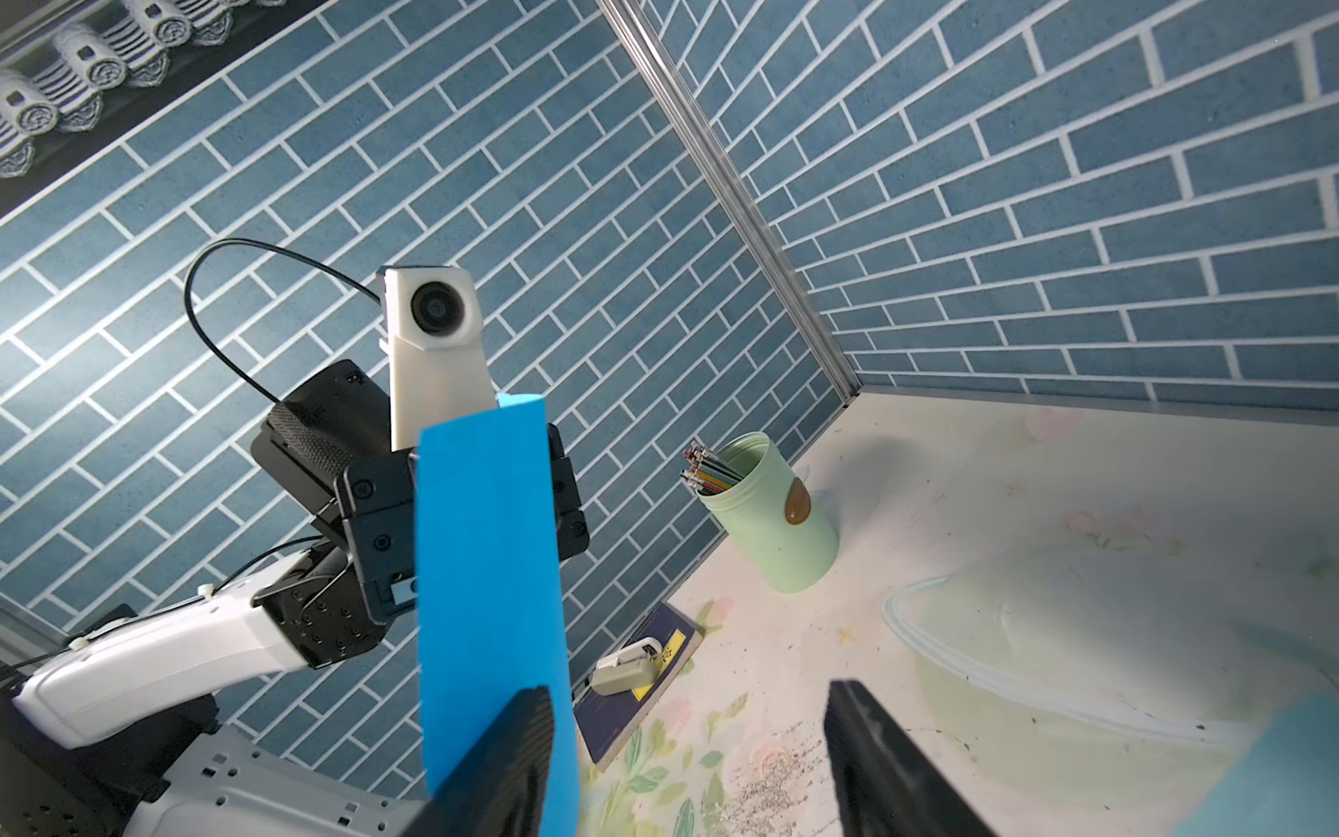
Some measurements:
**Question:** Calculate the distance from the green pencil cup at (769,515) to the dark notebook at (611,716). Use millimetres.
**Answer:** Approximately 318 millimetres

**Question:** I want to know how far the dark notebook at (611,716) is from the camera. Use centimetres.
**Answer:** Approximately 59.4 centimetres

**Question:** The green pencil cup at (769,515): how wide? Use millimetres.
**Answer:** Approximately 97 millimetres

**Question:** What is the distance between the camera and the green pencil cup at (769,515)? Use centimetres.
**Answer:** Approximately 52.3 centimetres

